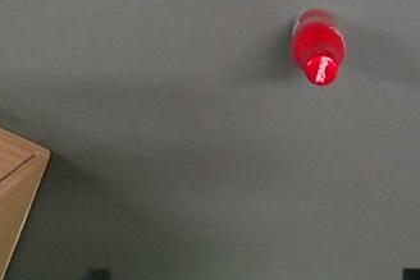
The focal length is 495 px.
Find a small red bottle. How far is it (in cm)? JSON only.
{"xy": [317, 46], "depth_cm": 43.4}
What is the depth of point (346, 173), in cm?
64.8
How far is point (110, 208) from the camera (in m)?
0.673
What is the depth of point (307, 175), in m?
0.650
